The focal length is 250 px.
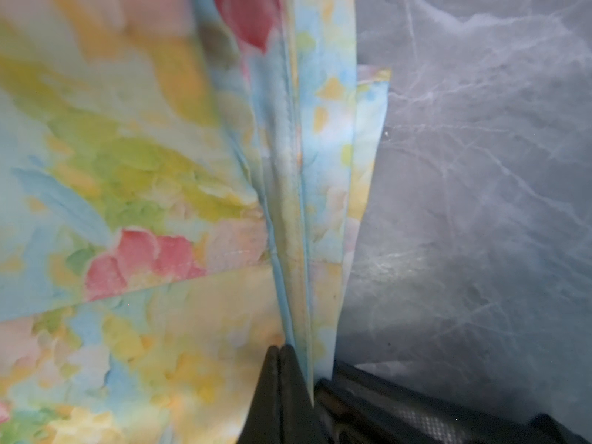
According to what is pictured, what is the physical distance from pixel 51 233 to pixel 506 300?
0.186m

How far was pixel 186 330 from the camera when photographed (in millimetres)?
103

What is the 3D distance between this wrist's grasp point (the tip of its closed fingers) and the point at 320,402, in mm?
22

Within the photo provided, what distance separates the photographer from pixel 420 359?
11.7 centimetres

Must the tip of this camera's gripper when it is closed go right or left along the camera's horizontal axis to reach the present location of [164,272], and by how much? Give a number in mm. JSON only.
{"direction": "left", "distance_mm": 47}

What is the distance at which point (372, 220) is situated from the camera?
109 mm

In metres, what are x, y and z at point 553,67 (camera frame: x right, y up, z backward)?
(0.101, 0.057, -0.103)

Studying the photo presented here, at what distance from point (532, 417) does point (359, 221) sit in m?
0.117

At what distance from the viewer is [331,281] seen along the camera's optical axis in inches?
4.05

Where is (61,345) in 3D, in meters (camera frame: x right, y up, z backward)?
(-0.095, -0.047, -0.096)

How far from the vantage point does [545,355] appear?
11.8cm

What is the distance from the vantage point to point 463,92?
10.3 centimetres

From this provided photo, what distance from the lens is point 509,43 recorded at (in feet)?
0.334

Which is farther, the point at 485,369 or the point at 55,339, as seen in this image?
the point at 485,369

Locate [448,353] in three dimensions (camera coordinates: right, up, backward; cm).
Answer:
(6.8, -5.5, -11.7)

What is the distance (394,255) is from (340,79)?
0.070 meters

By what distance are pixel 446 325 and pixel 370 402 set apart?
4.7 cm

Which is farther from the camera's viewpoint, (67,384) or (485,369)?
(485,369)

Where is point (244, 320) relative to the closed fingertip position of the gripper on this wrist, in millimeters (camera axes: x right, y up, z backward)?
(-16, 10, -10)

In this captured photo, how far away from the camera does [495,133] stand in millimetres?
106

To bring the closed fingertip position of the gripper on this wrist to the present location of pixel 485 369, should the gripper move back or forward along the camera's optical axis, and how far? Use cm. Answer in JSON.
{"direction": "forward", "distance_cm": 2.4}

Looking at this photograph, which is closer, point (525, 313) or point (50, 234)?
point (50, 234)

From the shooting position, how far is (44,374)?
0.096 m

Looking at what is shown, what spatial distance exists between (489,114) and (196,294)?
0.138 metres

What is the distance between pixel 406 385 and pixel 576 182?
10.7cm
